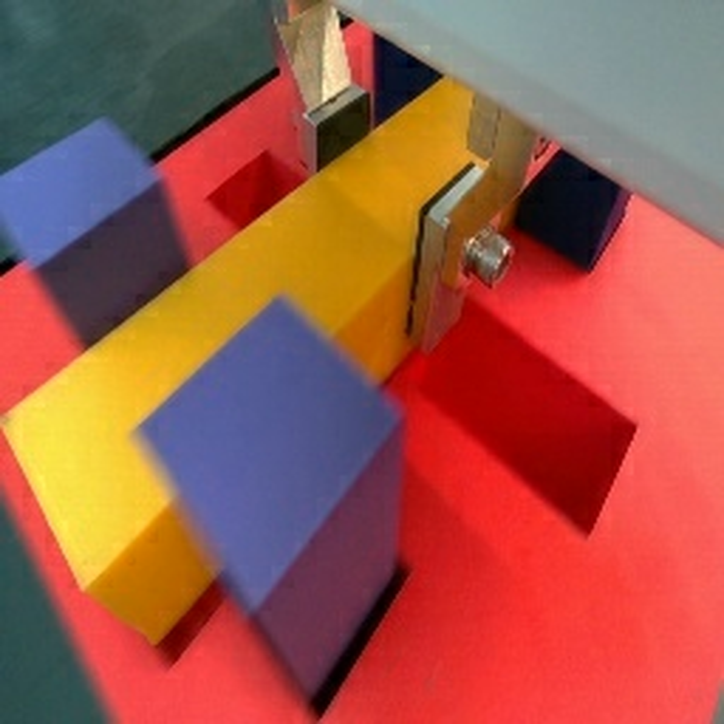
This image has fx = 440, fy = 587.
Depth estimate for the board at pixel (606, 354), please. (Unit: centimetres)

~14cm.

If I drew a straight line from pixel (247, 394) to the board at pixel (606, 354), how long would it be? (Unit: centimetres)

~12cm.

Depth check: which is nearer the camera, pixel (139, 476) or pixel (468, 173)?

Pixel (139, 476).

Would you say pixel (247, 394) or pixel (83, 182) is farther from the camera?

Pixel (83, 182).

